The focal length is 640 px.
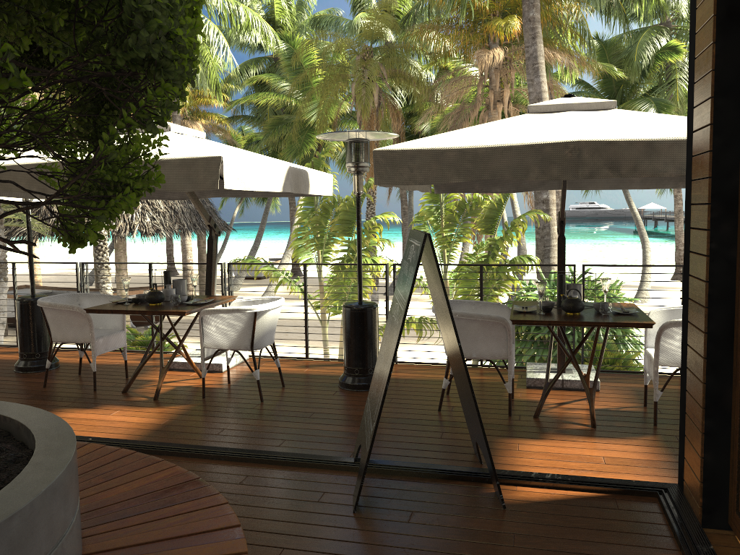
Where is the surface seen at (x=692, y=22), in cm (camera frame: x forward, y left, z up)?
(316, -159, 120)

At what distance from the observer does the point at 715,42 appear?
2.81m

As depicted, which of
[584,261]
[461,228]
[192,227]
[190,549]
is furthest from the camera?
[584,261]

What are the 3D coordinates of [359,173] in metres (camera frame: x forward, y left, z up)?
(5.35, 0.09, 0.77)

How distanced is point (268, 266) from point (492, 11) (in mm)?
11515

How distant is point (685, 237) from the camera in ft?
10.8

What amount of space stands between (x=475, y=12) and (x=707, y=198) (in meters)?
17.4

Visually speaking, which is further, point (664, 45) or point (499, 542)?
point (664, 45)

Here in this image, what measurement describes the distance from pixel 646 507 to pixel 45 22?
3274 mm

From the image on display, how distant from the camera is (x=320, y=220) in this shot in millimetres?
11842

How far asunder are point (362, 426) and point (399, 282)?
2.92 feet

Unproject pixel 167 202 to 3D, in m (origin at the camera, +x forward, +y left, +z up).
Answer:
(17.98, 5.69, 1.76)

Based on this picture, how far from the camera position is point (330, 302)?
1097 centimetres

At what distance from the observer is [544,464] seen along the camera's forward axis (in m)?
3.78

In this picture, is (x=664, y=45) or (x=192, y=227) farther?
(x=664, y=45)

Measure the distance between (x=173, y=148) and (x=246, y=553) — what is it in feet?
10.7

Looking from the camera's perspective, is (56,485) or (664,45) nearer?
(56,485)

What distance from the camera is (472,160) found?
3715 mm

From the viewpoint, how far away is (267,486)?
353 cm

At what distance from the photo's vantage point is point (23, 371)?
20.2 ft

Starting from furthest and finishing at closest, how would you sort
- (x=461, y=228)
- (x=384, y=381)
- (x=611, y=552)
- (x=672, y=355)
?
(x=461, y=228) > (x=672, y=355) > (x=384, y=381) > (x=611, y=552)

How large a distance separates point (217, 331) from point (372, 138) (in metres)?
2.13

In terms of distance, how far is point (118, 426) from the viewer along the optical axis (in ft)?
15.0
